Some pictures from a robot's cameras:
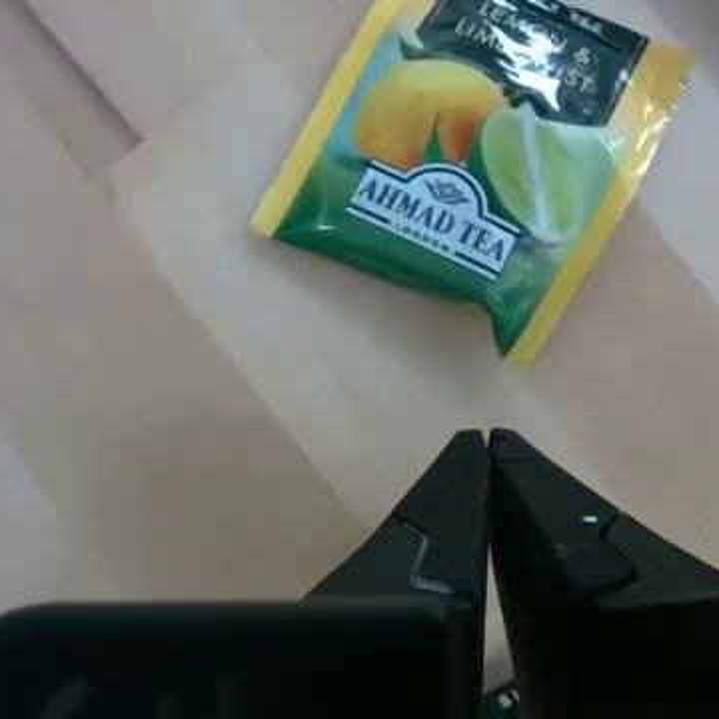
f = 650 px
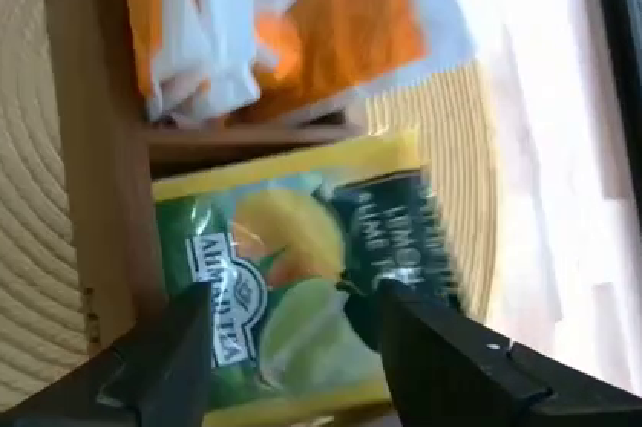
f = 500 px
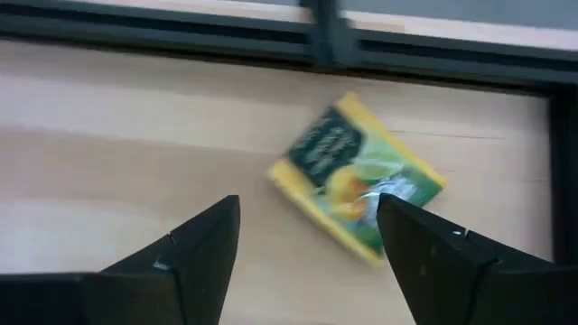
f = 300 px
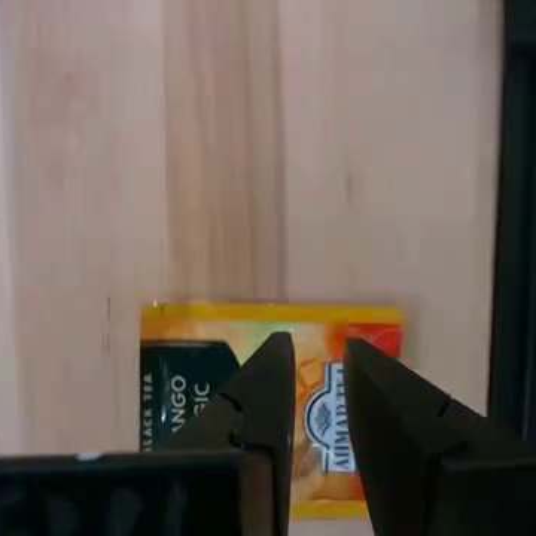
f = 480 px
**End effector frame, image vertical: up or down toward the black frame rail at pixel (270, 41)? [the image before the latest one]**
Up

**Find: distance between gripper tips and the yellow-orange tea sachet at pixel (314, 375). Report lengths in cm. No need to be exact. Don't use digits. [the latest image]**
Five centimetres

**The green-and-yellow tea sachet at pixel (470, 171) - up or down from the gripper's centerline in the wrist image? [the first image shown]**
Up

